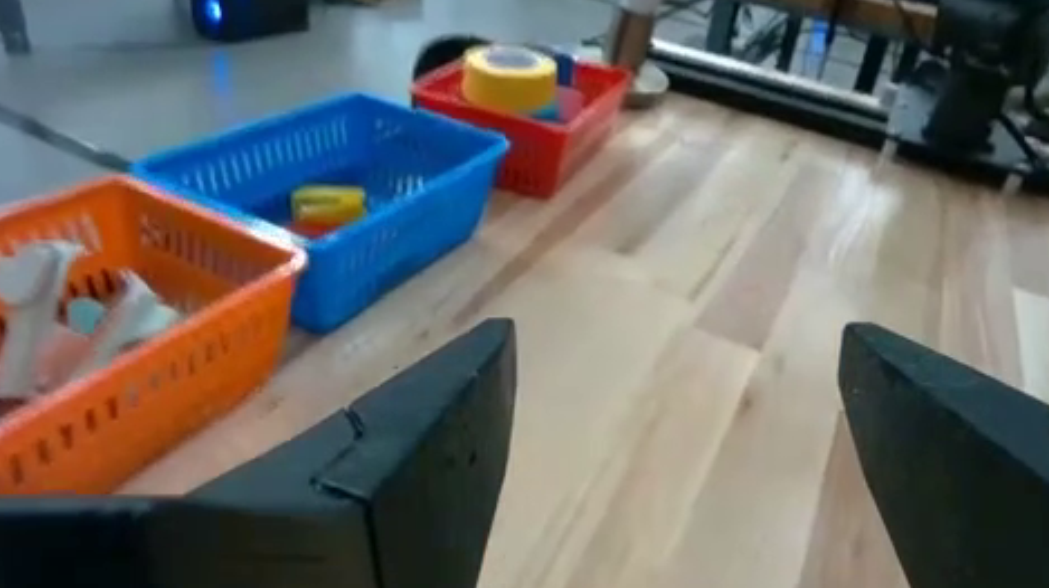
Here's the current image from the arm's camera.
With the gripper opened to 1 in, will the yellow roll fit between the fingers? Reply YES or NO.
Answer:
NO
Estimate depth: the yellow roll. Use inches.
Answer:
18.1
